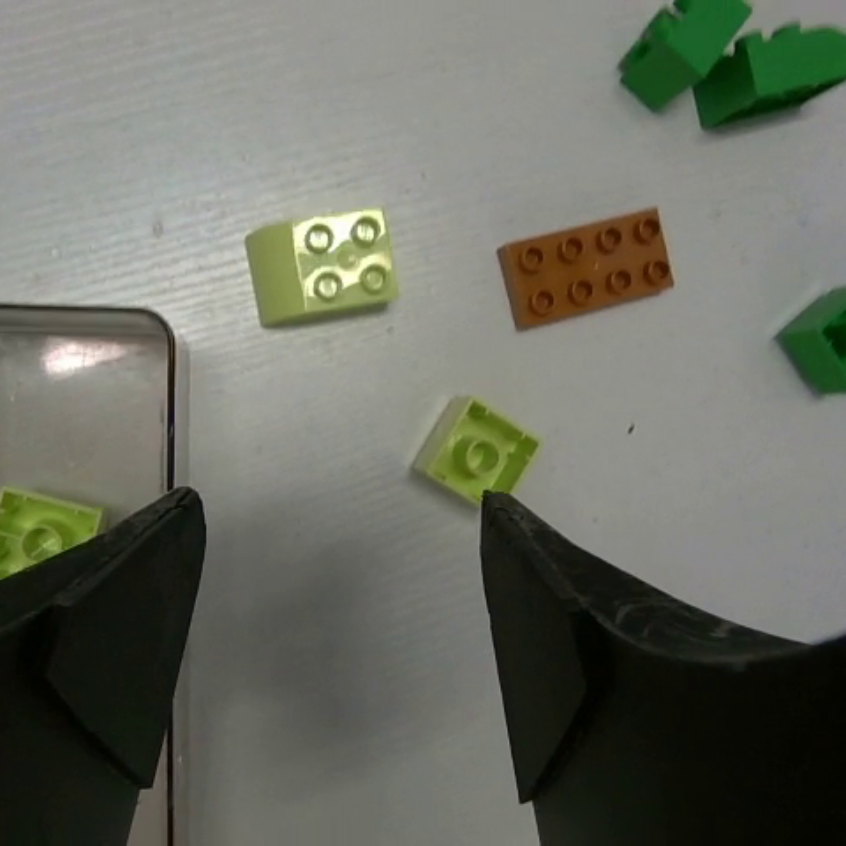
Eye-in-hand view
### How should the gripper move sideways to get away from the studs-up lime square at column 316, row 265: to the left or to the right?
right

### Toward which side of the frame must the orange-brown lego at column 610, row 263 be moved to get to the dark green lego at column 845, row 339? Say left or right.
right

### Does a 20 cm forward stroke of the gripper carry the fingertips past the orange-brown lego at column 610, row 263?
yep

